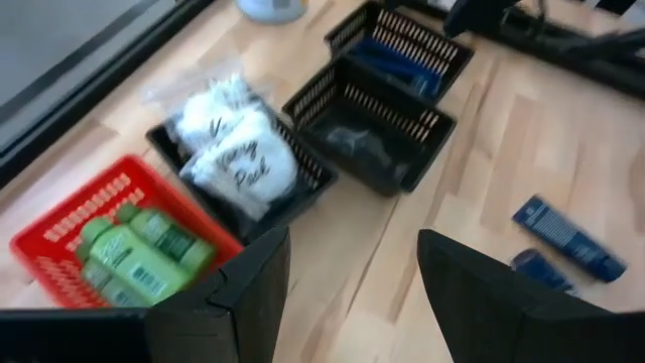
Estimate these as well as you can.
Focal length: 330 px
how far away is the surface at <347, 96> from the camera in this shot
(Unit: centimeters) In camera coordinates, the surface at <347, 96> has a depth of 41cm.
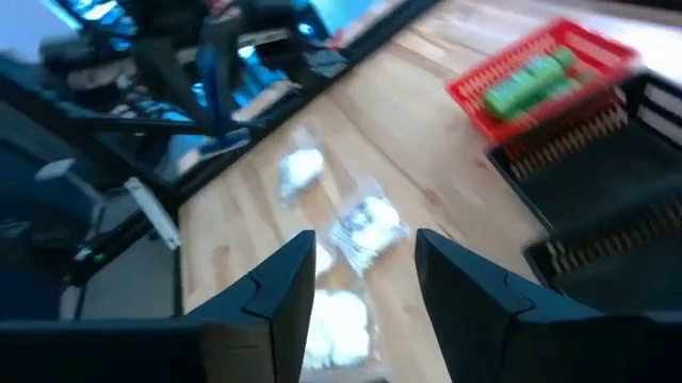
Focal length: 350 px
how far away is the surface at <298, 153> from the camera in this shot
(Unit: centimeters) In camera coordinates, the surface at <298, 153> has a depth of 56cm.
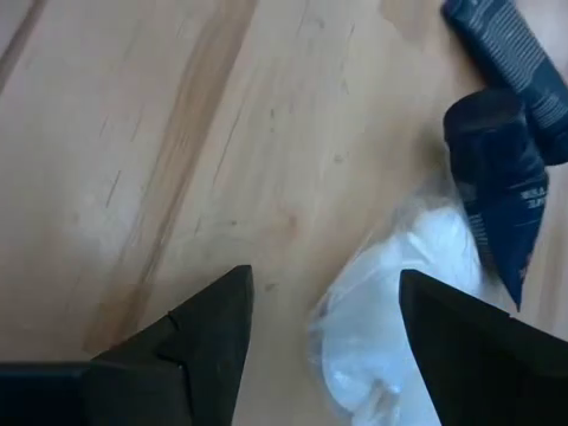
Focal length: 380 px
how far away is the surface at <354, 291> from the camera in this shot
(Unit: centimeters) In camera coordinates, the surface at <354, 291> has a depth of 13cm.
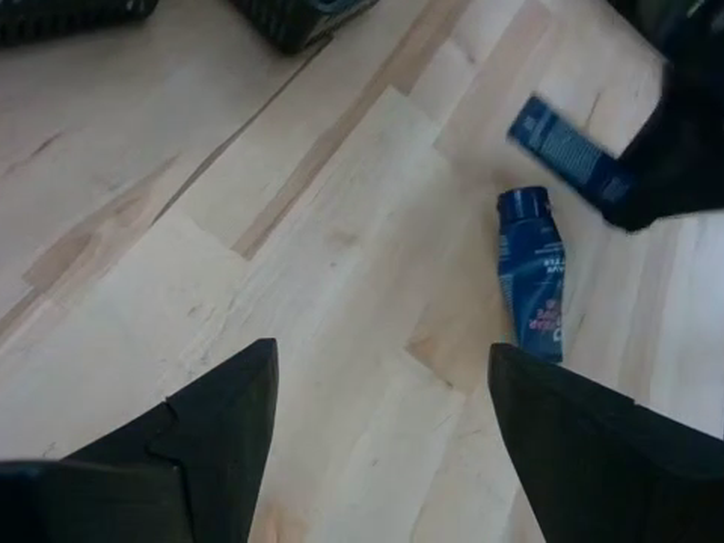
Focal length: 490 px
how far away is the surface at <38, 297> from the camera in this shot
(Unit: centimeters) In camera coordinates, the surface at <38, 297> has a depth of 18cm.
